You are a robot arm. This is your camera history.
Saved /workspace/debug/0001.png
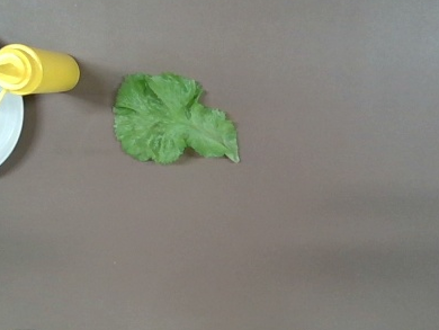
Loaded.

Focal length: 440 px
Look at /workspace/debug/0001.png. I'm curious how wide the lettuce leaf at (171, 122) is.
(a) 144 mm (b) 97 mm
a
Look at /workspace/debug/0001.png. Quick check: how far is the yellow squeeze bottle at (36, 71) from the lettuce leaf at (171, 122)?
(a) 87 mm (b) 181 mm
b
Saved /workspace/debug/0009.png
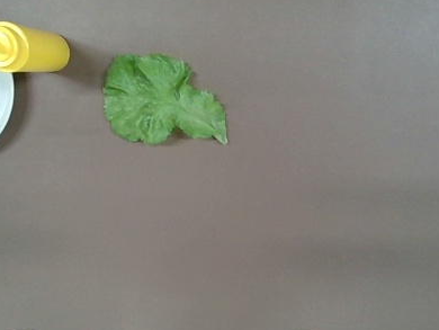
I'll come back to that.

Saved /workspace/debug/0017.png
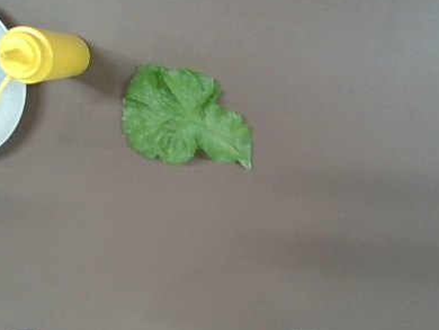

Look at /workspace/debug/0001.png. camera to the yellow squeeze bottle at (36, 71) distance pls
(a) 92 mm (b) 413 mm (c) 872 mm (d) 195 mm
b
